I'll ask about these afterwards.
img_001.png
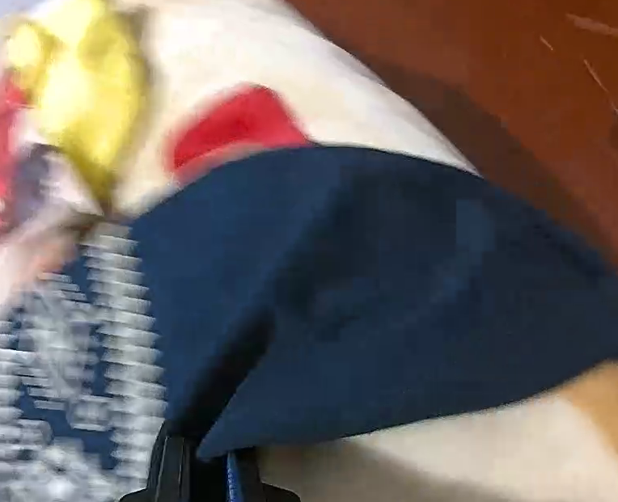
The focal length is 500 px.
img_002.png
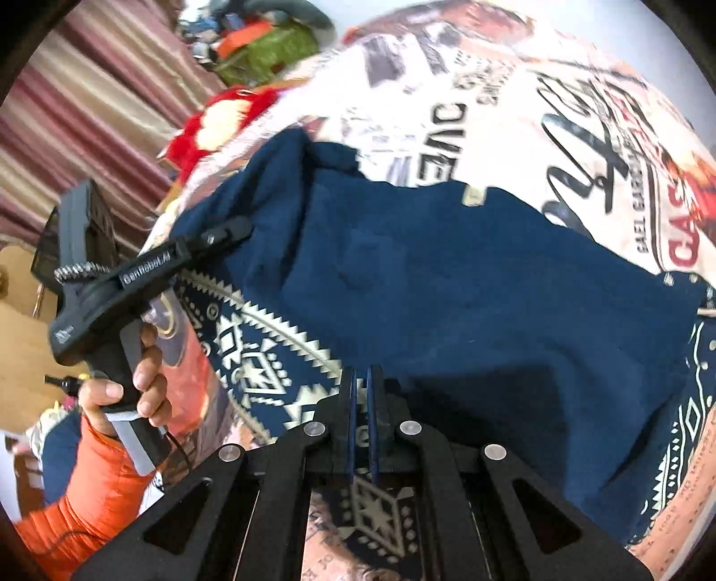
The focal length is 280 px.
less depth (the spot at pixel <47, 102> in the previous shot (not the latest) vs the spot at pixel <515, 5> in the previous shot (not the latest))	The spot at pixel <47, 102> in the previous shot (not the latest).
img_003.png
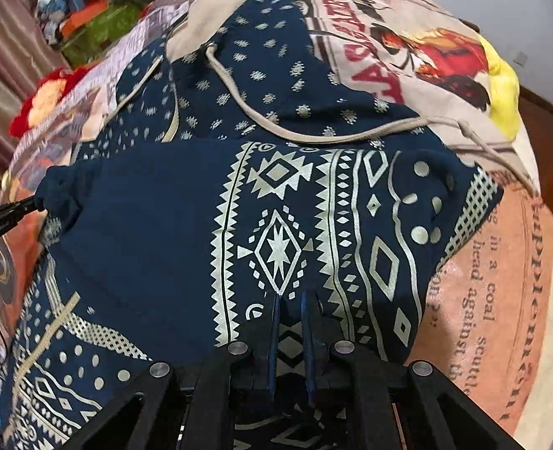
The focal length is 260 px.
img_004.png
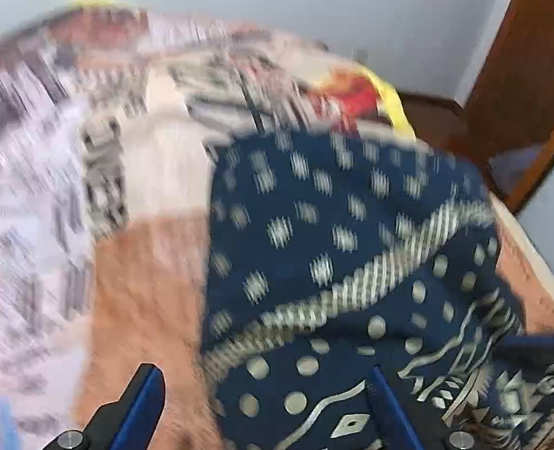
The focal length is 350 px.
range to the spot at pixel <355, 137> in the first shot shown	26.3cm.
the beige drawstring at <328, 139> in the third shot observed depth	15.1cm.
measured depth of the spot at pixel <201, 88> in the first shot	30.9cm.
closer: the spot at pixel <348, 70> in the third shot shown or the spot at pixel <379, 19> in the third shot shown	The spot at pixel <348, 70> in the third shot shown.
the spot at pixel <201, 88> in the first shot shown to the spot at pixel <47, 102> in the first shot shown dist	11.2cm.
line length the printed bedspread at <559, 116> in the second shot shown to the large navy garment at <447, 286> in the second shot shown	19.1cm.
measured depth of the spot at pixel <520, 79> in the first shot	72.4cm.
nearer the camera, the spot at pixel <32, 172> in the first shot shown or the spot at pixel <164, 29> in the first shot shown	The spot at pixel <32, 172> in the first shot shown.
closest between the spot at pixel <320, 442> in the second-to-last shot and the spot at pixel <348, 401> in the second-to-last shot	The spot at pixel <348, 401> in the second-to-last shot.
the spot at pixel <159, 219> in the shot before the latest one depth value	14.8cm.
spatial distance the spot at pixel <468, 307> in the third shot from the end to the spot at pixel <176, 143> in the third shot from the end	68.5cm.
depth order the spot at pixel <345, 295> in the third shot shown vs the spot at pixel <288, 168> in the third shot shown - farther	The spot at pixel <288, 168> in the third shot shown.
